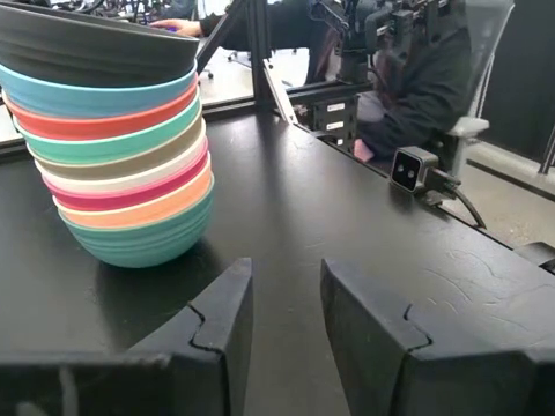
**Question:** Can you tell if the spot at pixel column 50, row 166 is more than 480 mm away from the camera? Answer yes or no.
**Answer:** No.

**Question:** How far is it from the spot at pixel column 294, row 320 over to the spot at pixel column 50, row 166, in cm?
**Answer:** Approximately 22.9 cm.

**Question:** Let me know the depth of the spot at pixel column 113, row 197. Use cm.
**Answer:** Approximately 29.1 cm.

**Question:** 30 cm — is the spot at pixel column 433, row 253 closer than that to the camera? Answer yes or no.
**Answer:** No.

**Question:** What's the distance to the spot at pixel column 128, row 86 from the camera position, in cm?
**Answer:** Approximately 25.1 cm.

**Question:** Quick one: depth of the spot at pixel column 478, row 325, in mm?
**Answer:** Approximately 297 mm.

